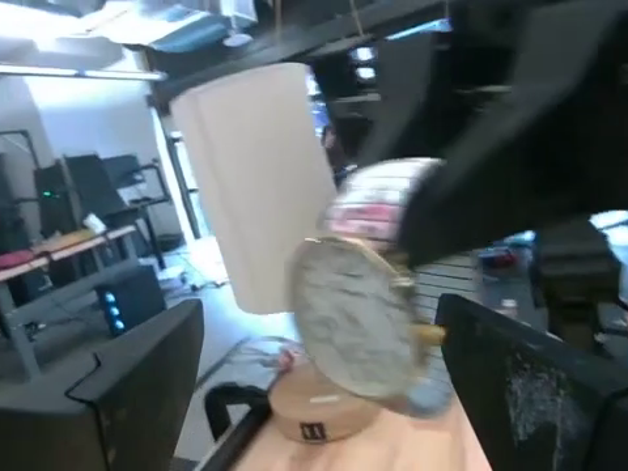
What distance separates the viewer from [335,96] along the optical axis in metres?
0.201

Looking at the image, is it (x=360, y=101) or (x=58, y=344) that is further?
(x=58, y=344)

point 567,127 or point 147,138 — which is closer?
point 567,127

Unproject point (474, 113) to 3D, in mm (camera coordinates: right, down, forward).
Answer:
(58, -44, 157)

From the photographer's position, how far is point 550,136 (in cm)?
11.3

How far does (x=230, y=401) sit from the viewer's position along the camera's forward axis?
569mm

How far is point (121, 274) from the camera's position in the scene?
3551mm

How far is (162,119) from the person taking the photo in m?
5.043

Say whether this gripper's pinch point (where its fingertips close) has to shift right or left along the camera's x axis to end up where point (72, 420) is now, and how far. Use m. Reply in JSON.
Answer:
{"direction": "left", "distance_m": 0.033}

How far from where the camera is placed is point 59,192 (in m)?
3.467

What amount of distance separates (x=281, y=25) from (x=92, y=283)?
314.7 centimetres

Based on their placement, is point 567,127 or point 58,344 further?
point 58,344

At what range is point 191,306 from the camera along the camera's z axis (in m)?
0.094

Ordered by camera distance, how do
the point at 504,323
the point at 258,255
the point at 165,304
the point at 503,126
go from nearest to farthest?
the point at 504,323 → the point at 503,126 → the point at 258,255 → the point at 165,304

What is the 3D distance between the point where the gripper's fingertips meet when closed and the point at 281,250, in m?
0.333

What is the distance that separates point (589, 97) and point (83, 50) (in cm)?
530.3

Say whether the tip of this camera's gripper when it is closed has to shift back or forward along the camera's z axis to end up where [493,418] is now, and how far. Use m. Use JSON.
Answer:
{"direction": "back", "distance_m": 0.024}

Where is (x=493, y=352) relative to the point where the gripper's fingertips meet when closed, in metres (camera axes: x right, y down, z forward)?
(0.032, 0.003, -0.025)

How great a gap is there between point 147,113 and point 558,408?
5.460 meters

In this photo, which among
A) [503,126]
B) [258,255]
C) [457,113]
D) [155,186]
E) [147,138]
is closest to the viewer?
[503,126]

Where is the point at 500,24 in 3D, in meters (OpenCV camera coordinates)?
(0.062, -0.071, 0.146)

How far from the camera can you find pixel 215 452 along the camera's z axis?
1.608 feet

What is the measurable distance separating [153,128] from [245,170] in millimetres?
5048

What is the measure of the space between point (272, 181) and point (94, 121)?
15.511ft

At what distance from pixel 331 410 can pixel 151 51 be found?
5471 mm

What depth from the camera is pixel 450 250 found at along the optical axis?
0.112 meters

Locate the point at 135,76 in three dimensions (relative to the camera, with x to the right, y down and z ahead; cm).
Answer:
(-208.5, -185.3, 480.5)
